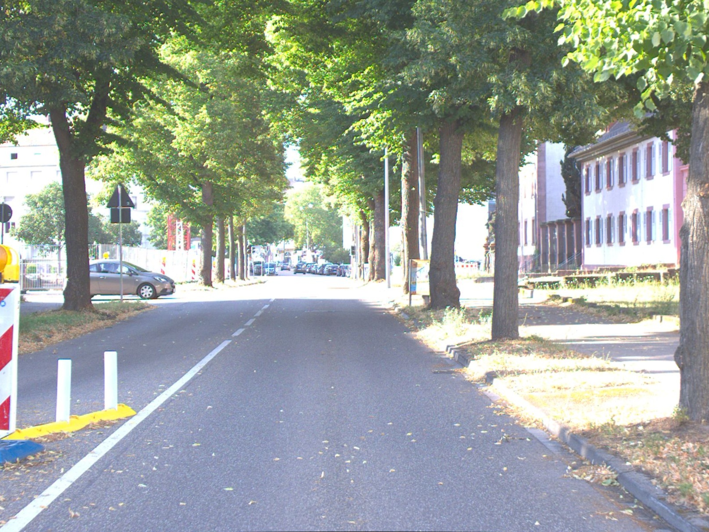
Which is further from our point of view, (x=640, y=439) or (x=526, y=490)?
(x=640, y=439)

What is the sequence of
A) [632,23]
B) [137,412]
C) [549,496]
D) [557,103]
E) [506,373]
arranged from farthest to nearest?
[557,103], [506,373], [137,412], [632,23], [549,496]

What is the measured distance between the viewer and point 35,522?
864 centimetres

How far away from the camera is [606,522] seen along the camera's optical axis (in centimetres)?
876

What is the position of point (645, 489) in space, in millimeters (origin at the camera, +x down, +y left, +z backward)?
(1402, -1838, -9584)

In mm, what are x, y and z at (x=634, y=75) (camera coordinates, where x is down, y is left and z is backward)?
(-1467, -2168, -11749)

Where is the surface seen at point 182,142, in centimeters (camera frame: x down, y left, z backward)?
(-573, 801, -7069)

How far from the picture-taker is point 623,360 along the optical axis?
19842mm

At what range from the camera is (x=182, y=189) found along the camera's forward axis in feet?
239

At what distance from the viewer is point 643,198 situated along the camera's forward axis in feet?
244

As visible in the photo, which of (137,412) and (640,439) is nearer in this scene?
(640,439)

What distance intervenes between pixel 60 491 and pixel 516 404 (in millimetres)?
6857

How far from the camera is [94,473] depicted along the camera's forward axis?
10.6 metres

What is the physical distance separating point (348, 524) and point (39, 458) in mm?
3223

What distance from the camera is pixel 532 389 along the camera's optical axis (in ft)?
52.2

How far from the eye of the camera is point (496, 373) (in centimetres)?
1839

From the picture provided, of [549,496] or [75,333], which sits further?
[75,333]

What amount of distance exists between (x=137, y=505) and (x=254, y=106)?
63.9 m

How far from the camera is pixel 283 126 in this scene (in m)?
78.8

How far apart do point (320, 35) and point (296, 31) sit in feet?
25.1

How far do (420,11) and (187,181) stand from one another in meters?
45.7

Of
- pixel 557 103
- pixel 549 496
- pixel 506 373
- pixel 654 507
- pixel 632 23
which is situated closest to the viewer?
pixel 654 507

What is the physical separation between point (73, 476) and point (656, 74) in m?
5.29
